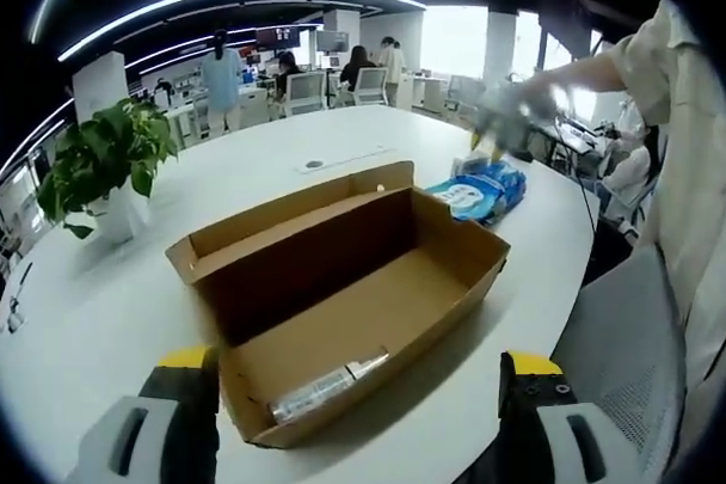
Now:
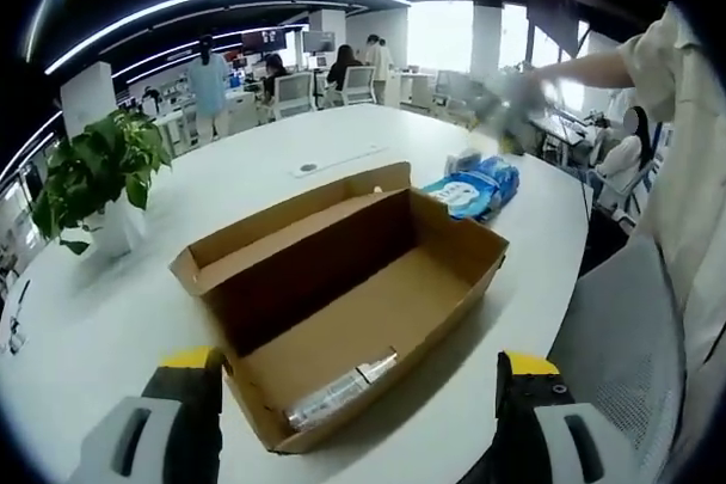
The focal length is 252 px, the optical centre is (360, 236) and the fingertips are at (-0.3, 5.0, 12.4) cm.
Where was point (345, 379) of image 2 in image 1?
[333, 376]
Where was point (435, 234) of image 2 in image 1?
[436, 235]
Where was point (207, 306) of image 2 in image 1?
[198, 294]
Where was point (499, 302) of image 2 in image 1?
[499, 308]
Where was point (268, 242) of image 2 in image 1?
[267, 234]
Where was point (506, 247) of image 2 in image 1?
[507, 251]
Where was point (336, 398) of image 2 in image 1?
[322, 395]
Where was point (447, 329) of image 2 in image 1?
[442, 331]
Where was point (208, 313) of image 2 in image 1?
[199, 301]
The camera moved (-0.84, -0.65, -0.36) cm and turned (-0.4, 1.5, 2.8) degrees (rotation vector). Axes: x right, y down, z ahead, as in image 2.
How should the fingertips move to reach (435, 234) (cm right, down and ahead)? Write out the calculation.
In image 1: (436, 235)
Lens distortion: small
With the camera's turn undone = (436, 235) rotated by (0.4, -1.5, -2.8) degrees = (429, 230)
Shift in x = 429 - 435 = -6 px, too small to triangulate
Estimated depth ≈ 32.8 cm
Right of the camera ≈ 10.0 cm
Down from the camera ≈ -0.3 cm
From the fingertips = (right, down, depth) - fingertips = (10.0, -0.3, 32.8) - (-0.3, 5.0, 12.4) = (10.3, -5.3, 20.4) cm
Between the fingers? no
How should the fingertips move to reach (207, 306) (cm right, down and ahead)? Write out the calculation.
In image 1: (198, 294)
Lens distortion: too large to triangulate
Estimated depth ≈ 20.3 cm
Right of the camera ≈ -14.7 cm
Down from the camera ≈ 6.7 cm
From the fingertips = (right, down, depth) - fingertips = (-14.7, 6.7, 20.3) - (-0.3, 5.0, 12.4) = (-14.4, 1.7, 7.9) cm
Between the fingers? no
